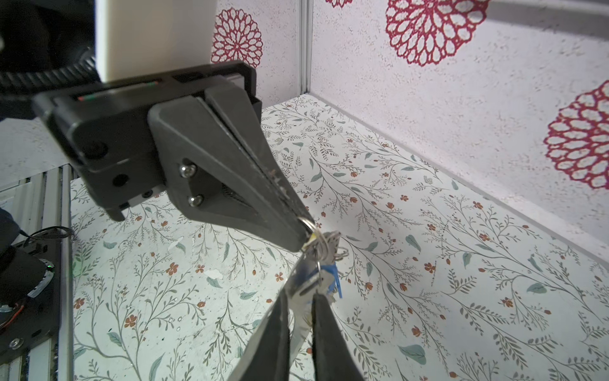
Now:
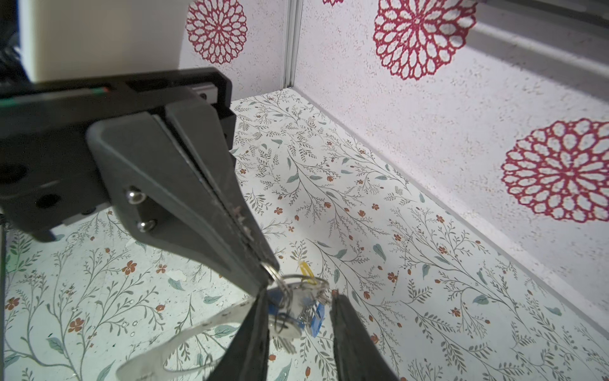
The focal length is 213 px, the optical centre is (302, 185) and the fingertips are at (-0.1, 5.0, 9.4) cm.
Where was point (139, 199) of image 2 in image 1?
[189, 173]
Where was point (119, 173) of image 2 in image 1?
[174, 147]
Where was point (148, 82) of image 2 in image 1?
[188, 75]
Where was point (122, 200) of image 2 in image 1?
[175, 175]
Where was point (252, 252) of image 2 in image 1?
[289, 208]
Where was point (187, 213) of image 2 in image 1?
[231, 177]
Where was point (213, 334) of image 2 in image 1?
[251, 328]
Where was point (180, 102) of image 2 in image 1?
[216, 86]
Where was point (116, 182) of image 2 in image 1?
[171, 157]
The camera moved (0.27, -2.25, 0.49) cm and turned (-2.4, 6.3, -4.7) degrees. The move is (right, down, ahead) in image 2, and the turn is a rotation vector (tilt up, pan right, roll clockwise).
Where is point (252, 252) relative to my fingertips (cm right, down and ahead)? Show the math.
In image 1: (289, 208)
Lens distortion: small
Corrected for the turn = (289, 208) rotated by (2.4, -6.3, 4.7) degrees = (264, 197)
Parallax in y = 197 - 252 = -55 px
Pixels from centre = 197 - 185 = 12 px
Depth = (focal length × move down - pixels from centre × move ahead) / parallax = (213 × (-2.25) - 12 × 0.49) / (-55) = (-479.25 - 5.88) / (-55) = -485.13 / (-55) = 8.8 cm
Right of the camera ≈ -2.1 cm
Down from the camera ≈ 2.6 cm
From the fingertips = (right, down, depth) - fingertips = (-2.1, 2.6, 8.8) - (-0.1, 5.0, 9.4) = (-2.0, -2.4, -0.6) cm
Between the fingers? no
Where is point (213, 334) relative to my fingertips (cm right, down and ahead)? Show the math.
In image 1: (251, 328)
Lens distortion: small
Corrected for the turn = (251, 328) rotated by (2.4, -6.3, 4.7) degrees = (216, 315)
Parallax in y = 315 - 334 = -19 px
Pixels from centre = 315 - 185 = 130 px
Depth = (focal length × move down - pixels from centre × move ahead) / parallax = (213 × (-2.25) - 130 × 0.49) / (-19) = (-479.25 - 63.7) / (-19) = -542.95 / (-19) = 28.6 cm
Right of the camera ≈ -11.9 cm
Down from the camera ≈ 18.8 cm
From the fingertips = (right, down, depth) - fingertips = (-11.9, 18.8, 28.6) - (-0.1, 5.0, 9.4) = (-11.8, 13.8, 19.2) cm
Between the fingers? no
